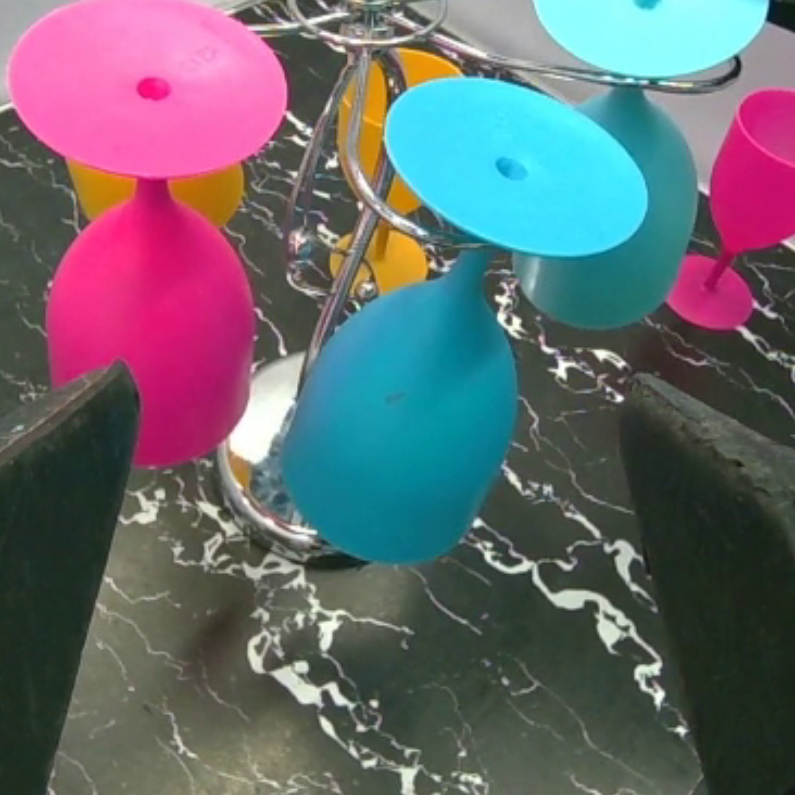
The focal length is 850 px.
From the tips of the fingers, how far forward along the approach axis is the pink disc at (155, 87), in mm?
Around 115 mm.

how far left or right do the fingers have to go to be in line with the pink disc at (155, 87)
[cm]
6.4 cm to the left.

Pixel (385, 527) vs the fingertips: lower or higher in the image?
Lower.

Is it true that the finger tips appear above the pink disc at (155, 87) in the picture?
No.

